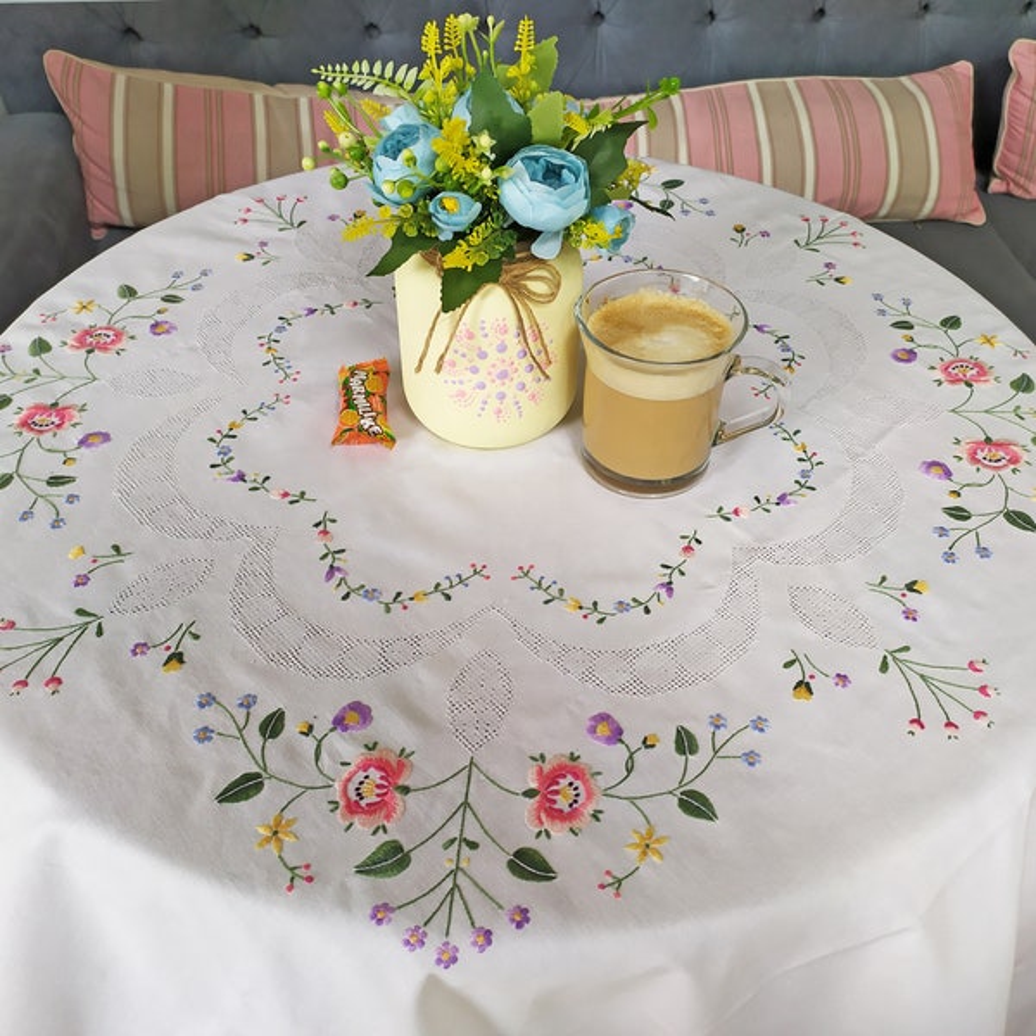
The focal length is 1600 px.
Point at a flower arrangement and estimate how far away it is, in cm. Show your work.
Location: (480, 152)
Opposite edges: (328, 125), (639, 183)
Apparent span = sqrt((639 - 328)**2 + (183 - 125)**2) = 316 px
True span ~ 17.4 cm
Distance = focal length * true span / apparent span = 1600 * 17.4 / 316 = 88.1 cm
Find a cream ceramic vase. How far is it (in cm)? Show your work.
Location: (491, 351)
Opposite edges: (410, 404), (581, 290)
Apparent span = sqrt((581 - 410)**2 + (404 - 290)**2) = 206 px
True span ~ 12.1 cm
Distance = focal length * true span / apparent span = 1600 * 12.1 / 206 = 94.0 cm
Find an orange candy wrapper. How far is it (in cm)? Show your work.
Location: (363, 404)
Opposite edges: (361, 444), (365, 361)
Apparent span = sqrt((365 - 361)**2 + (444 - 361)**2) = 83 px
True span ~ 5.1 cm
Distance = focal length * true span / apparent span = 1600 * 5.1 / 83 = 98.3 cm
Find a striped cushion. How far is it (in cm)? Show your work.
Location: (834, 140)
Opposite edges: (638, 130), (972, 157)
Apparent span = sqrt((972 - 638)**2 + (157 - 130)**2) = 335 px
True span ~ 32.9 cm
Distance = focal length * true span / apparent span = 1600 * 32.9 / 335 = 157.1 cm
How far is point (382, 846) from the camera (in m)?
0.769
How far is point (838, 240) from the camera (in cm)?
116.0
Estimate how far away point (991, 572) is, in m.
0.891
